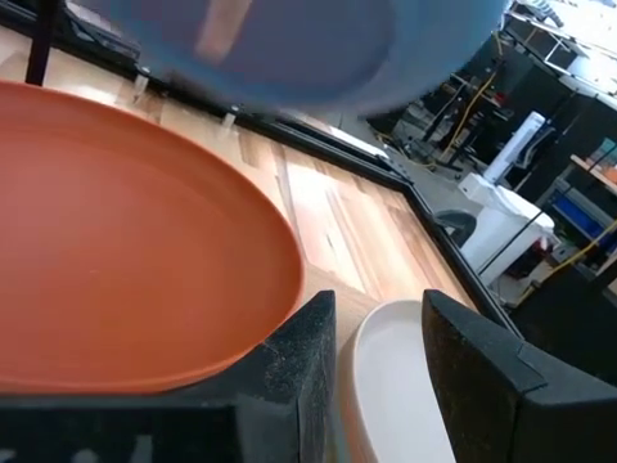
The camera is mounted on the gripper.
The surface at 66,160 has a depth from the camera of 10.2 in.
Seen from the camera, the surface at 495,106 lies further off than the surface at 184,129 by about 131.5 in.
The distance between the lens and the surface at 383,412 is 8.5 in.
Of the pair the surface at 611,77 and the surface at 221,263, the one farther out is the surface at 611,77.
